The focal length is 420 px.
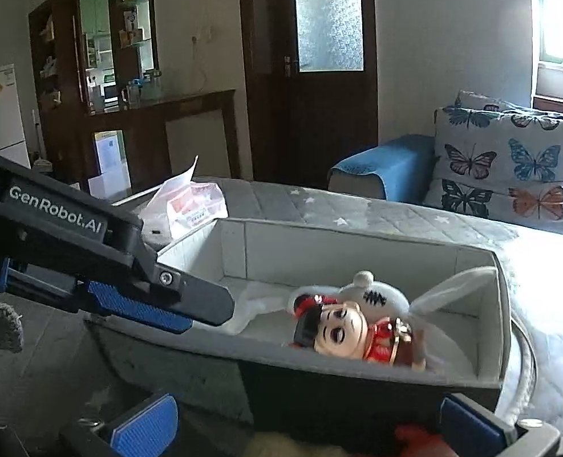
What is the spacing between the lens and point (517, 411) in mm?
246

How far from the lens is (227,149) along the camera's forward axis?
2.747 m

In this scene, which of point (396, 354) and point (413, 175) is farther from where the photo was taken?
point (413, 175)

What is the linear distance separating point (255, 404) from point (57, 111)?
4.658 m

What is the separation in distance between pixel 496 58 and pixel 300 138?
1.358 meters

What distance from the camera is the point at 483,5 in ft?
5.304

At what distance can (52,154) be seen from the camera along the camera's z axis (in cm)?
413.6

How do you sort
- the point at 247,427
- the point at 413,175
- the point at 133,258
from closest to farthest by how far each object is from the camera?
1. the point at 133,258
2. the point at 247,427
3. the point at 413,175

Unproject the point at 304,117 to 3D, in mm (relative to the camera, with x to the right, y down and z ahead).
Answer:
(141, -718, 2653)

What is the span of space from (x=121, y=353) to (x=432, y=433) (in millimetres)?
213

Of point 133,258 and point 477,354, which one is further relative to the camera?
point 477,354

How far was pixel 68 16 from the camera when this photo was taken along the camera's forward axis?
3.583 metres

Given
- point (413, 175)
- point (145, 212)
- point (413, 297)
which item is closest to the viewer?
point (413, 297)

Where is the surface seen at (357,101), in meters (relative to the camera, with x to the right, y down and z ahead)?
(0.425, -0.749, 2.360)

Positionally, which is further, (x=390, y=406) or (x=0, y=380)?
(x=0, y=380)

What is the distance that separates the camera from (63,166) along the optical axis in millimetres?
4100

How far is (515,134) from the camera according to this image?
4.649 feet

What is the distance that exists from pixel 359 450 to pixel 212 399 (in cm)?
10.1

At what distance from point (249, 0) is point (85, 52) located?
2474mm

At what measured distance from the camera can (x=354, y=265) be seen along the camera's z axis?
0.395 metres

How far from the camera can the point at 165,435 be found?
110 mm

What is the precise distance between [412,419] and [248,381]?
96 mm

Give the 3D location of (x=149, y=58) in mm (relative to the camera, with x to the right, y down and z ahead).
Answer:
(-1072, -1410, 3144)
